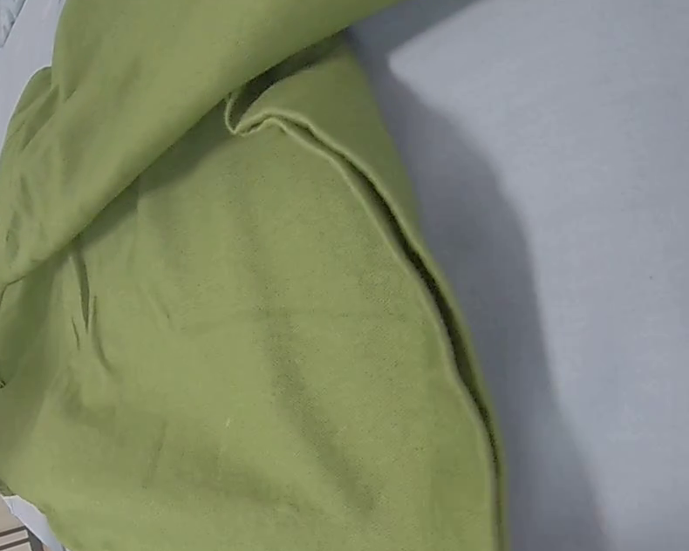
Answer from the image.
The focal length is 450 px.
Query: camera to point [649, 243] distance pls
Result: 6.5 cm
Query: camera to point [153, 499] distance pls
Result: 18.8 cm
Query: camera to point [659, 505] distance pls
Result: 5.6 cm
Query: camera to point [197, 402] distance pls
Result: 17.8 cm
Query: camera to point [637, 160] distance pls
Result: 6.8 cm
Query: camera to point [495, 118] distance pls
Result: 8.6 cm
